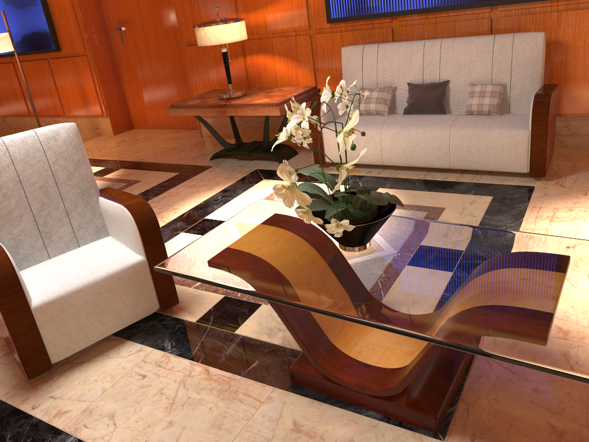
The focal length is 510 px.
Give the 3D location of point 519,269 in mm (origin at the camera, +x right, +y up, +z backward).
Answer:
(728, -222, -1651)

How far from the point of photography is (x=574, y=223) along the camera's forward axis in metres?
2.90

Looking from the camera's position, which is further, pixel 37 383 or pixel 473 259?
pixel 37 383

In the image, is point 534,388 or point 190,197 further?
point 190,197

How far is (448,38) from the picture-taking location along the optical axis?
393 cm

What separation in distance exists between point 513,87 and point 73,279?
3203 mm

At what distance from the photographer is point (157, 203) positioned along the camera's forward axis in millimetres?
4113

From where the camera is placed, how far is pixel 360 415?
1.81 m

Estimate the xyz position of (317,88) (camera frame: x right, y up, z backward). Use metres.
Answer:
(0.22, 1.04, -4.74)

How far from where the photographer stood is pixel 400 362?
1.86 meters

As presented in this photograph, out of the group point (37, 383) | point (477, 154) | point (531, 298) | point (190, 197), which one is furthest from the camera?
point (190, 197)

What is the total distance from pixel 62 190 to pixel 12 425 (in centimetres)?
106

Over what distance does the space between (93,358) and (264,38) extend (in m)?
3.61

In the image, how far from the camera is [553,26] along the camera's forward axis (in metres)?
3.74

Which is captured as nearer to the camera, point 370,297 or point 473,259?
point 370,297

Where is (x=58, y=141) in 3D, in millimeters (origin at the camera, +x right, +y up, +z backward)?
(-1152, 290, -2493)

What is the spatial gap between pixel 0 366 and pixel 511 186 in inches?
125

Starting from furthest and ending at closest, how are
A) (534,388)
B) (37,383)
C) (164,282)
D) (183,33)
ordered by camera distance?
(183,33) > (164,282) > (37,383) > (534,388)

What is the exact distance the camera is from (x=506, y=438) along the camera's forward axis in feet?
5.39

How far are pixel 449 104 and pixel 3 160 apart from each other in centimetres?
310

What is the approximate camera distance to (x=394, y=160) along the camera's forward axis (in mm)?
3986

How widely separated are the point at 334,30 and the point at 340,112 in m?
2.79

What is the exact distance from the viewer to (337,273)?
1.77 metres
